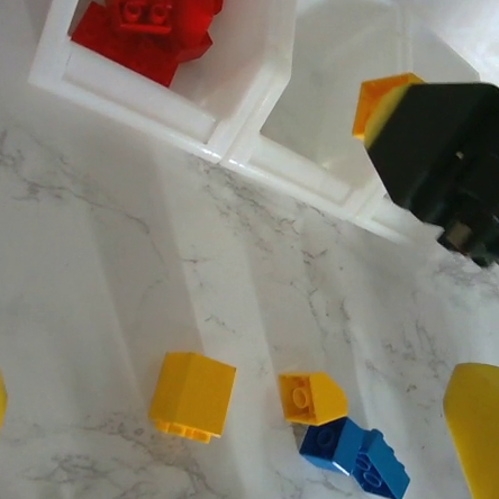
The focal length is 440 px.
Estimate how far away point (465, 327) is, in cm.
45.7
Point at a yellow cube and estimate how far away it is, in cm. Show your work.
Location: (192, 397)
Edges: (182, 436), (203, 355)
Span in the image = √((203 - 182)² + (436 - 355)²) = 84 px
Physical span ≈ 4.4 cm
Depth = focal length · physical span / span in the image = 440 · 4.4 / 84 = 23.0 cm
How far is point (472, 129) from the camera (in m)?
0.178
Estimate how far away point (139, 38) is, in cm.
27.4
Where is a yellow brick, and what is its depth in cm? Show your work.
Location: (312, 399)
Edges: (282, 400), (347, 397)
Span in the image = √((347 - 282)² + (400 - 397)²) = 65 px
Physical span ≈ 4.4 cm
Depth = focal length · physical span / span in the image = 440 · 4.4 / 65 = 29.8 cm
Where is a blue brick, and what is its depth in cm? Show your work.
Location: (332, 444)
Edges: (306, 433), (357, 450)
Span in the image = √((357 - 306)² + (450 - 433)²) = 54 px
Physical span ≈ 3.5 cm
Depth = focal length · physical span / span in the image = 440 · 3.5 / 54 = 28.5 cm
